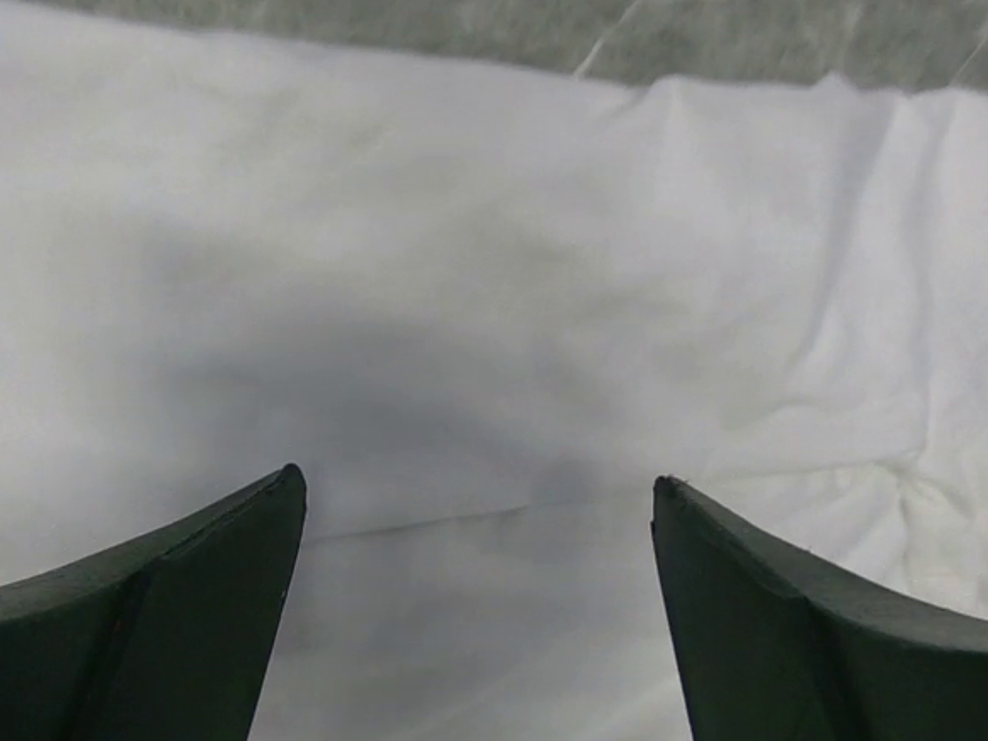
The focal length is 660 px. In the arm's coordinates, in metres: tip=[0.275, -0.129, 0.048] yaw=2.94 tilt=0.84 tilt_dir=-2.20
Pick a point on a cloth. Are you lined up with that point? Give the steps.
Cloth: at (471, 339)
Spot straight below the gripper: (427, 458)
Offset right in the image ≈ 0.012 m
Offset up in the image ≈ 0.032 m
Image right, in the arm's axes = (cos(yaw), sin(yaw)) = (cos(2.94), sin(2.94)) = (-0.980, 0.200)
Image up, in the arm's axes = (-sin(yaw), cos(yaw)) = (-0.200, -0.980)
Move = offset right × image right + offset up × image up = 0.012 × (-0.980, 0.200) + 0.032 × (-0.200, -0.980) = (-0.018, -0.029) m
Goal = tip + move = (0.275, -0.129) + (-0.018, -0.029) = (0.257, -0.158) m
Distance to move = √((-0.018)² + (-0.029)²) = 0.034 m
Lined up (within 0.02 m)? 0.034 ≥ 0.02, so no
